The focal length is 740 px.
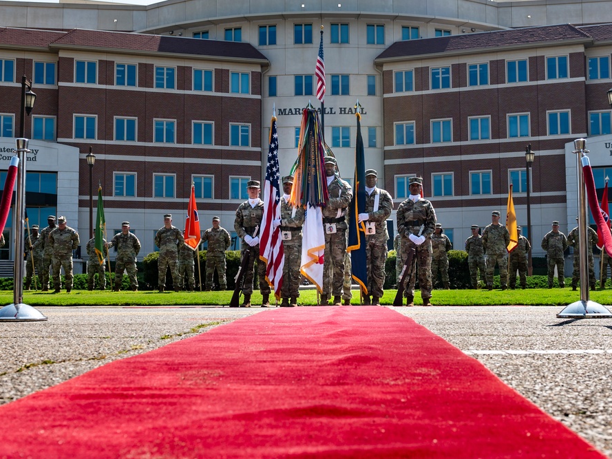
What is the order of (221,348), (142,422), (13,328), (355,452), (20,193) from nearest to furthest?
1. (355,452)
2. (142,422)
3. (221,348)
4. (13,328)
5. (20,193)

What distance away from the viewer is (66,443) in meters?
2.06

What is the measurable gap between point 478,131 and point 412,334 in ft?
124

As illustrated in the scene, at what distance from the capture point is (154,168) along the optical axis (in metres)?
41.8

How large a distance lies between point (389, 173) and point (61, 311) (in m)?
33.1

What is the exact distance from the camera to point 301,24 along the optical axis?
43782 millimetres

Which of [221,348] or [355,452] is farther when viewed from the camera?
[221,348]

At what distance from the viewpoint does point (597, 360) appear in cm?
426

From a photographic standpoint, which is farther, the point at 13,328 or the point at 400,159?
the point at 400,159

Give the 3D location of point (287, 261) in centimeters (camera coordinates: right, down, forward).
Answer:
(-32, 56, 1266)

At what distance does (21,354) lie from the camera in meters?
4.65

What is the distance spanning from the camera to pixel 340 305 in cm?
1205

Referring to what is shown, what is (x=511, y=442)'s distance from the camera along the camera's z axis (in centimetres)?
207

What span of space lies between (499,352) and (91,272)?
20.3 meters

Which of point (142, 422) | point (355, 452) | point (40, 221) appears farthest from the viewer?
point (40, 221)

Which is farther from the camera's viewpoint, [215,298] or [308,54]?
[308,54]

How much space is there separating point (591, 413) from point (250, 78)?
1639 inches

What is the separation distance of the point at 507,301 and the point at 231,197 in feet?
101

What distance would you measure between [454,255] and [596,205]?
49.7ft

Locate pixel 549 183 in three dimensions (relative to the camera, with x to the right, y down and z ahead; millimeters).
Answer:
(13376, -2539, 40792)

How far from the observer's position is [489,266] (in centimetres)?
2133

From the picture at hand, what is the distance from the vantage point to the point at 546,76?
41167 mm

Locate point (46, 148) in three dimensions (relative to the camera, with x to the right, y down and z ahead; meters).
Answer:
(-13.90, -4.35, 39.30)
